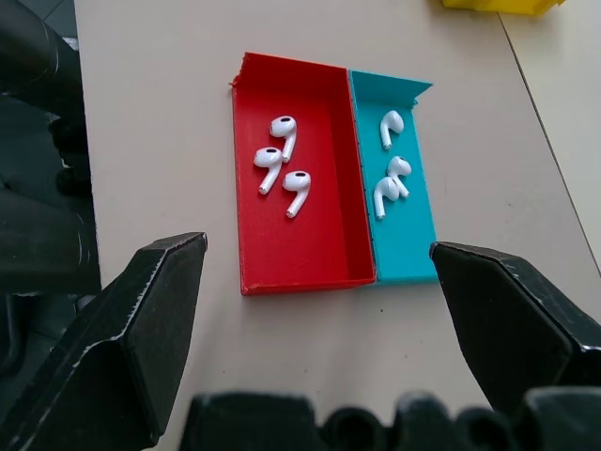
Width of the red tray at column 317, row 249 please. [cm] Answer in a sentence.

The physical width of the red tray at column 317, row 249 comes out to 7.9 centimetres.

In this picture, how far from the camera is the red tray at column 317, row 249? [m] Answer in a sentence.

In this image, the depth of the red tray at column 317, row 249 is roughly 0.238 metres.

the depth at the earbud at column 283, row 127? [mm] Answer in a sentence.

The earbud at column 283, row 127 sits 244 millimetres from the camera.

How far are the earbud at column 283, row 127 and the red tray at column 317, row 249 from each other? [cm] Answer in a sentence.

The actual distance between the earbud at column 283, row 127 and the red tray at column 317, row 249 is close to 8.3 centimetres.

